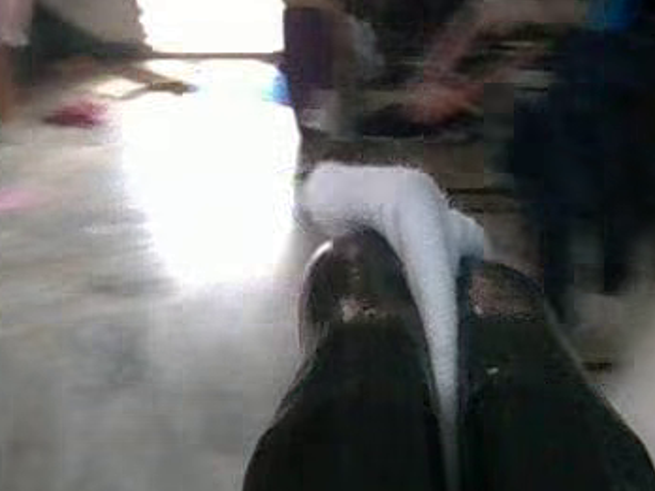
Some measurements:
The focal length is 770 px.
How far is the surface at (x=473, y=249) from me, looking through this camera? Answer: ~8.4cm.
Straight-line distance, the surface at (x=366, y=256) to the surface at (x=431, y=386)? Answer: ~2.0cm.
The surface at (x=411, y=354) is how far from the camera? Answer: ~7.0cm.
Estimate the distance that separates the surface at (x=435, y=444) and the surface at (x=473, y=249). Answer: ~2.6cm.
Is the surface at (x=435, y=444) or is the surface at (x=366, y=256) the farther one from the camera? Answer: The surface at (x=366, y=256).
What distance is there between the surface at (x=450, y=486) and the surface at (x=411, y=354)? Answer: ~1.2cm.
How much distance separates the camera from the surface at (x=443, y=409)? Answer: ~6.9cm.
